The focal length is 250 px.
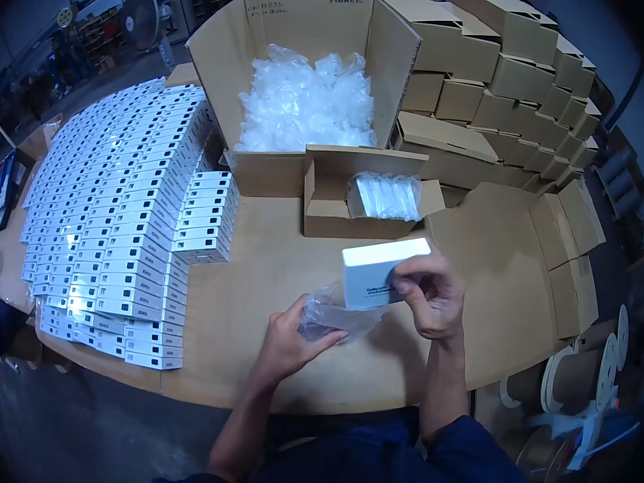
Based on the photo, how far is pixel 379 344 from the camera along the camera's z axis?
43.7cm

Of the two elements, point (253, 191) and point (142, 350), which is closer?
point (142, 350)

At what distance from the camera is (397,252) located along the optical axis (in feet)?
0.742

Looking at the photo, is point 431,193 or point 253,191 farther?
point 253,191

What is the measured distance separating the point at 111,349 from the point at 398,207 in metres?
0.607

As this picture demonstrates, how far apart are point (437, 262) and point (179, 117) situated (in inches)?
20.92

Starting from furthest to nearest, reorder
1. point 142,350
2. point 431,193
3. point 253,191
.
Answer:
point 253,191
point 431,193
point 142,350

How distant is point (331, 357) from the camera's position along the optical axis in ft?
1.408

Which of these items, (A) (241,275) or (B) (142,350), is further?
(A) (241,275)

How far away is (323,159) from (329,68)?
8.63 inches

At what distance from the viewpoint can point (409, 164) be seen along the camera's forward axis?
1.394 feet

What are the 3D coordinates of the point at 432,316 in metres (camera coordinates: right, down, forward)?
(0.118, 0.079, 0.236)

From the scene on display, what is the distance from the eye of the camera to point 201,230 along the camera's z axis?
16.28 inches

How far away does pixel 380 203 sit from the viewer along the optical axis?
0.446 m

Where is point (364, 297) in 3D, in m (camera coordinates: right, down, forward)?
(0.046, 0.061, 0.264)

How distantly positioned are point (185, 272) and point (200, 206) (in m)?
0.141

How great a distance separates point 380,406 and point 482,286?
0.351 metres

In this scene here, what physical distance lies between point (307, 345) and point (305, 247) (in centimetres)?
23.9

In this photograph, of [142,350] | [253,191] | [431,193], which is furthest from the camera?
[253,191]

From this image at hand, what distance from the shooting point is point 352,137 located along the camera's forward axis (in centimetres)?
49.1

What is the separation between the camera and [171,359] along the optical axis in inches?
13.57

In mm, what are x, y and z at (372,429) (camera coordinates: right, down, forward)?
(108, 372, 382)

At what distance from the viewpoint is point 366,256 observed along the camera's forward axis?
22.4cm
